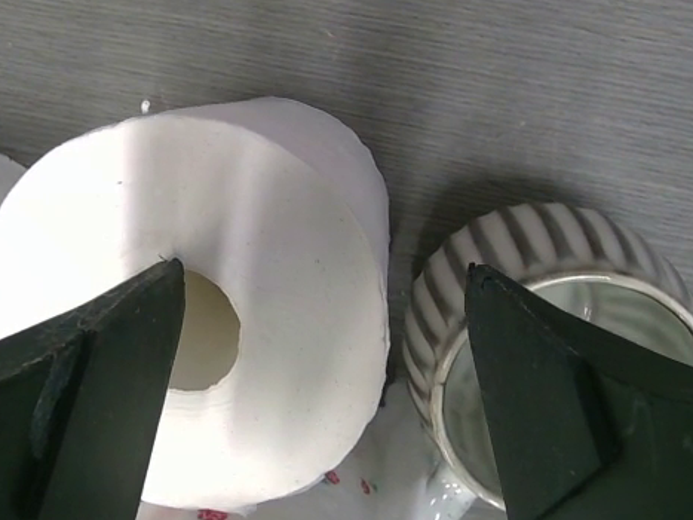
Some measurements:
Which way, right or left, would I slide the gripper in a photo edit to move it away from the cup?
Left.
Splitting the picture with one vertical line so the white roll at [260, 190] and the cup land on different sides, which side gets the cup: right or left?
Right.
